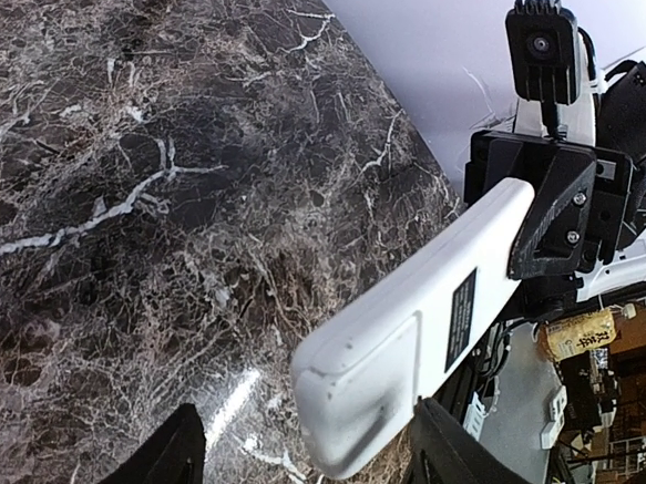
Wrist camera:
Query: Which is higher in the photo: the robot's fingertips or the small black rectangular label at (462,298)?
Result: In the photo, the small black rectangular label at (462,298) appears higher than the robot's fingertips.
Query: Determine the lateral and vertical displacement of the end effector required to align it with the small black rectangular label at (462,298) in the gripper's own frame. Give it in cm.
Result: 4.8 cm right and 2.0 cm up, then it's aligned.
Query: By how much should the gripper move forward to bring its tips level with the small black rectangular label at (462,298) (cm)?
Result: Roughly 2.8 cm.
